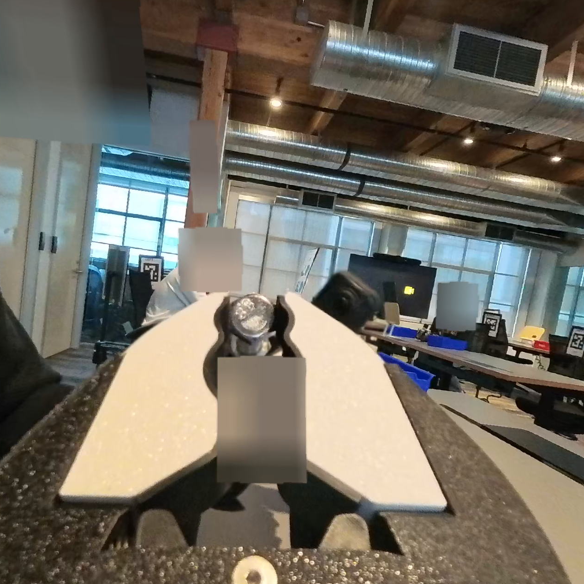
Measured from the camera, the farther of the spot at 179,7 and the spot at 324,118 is the spot at 324,118.
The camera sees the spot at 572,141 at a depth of 4.8m.
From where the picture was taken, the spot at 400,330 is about 4.2m away.
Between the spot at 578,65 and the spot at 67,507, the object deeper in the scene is the spot at 578,65.
